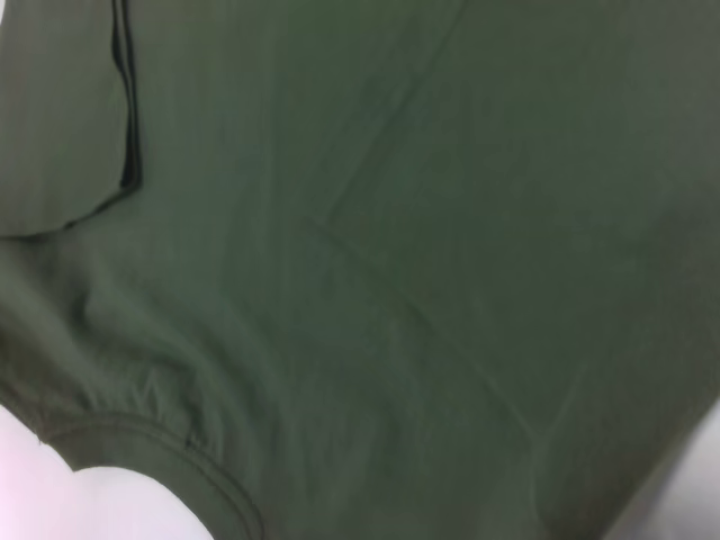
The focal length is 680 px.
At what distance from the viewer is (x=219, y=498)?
30.2 cm

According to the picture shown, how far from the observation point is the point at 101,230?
0.365 m

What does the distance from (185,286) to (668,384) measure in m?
0.216

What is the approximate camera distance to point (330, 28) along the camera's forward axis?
27.2 centimetres

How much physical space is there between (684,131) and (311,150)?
0.461ft

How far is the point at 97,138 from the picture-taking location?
37.2 centimetres

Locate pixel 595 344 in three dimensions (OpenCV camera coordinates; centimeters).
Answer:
(6.7, 2.2, 20.1)

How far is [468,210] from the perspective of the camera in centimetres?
22.9

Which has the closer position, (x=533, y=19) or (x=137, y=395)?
(x=533, y=19)

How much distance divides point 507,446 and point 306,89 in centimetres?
15.9

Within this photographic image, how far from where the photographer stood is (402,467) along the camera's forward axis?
243mm

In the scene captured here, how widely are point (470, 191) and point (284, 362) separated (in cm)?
10.8

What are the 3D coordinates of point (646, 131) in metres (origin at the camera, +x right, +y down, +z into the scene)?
(0.079, -0.039, 0.193)

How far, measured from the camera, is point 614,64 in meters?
0.199

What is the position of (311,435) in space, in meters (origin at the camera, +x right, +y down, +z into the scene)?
(-0.022, 0.065, 0.270)

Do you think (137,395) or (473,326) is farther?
(137,395)

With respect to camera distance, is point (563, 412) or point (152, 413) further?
point (152, 413)

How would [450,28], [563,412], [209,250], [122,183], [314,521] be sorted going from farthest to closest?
[122,183], [209,250], [314,521], [450,28], [563,412]

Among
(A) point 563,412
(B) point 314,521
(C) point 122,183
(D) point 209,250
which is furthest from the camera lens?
(C) point 122,183

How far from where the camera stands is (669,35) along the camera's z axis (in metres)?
0.190

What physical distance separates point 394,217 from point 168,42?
17.0 centimetres

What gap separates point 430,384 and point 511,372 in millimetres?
31

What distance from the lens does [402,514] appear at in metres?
0.242
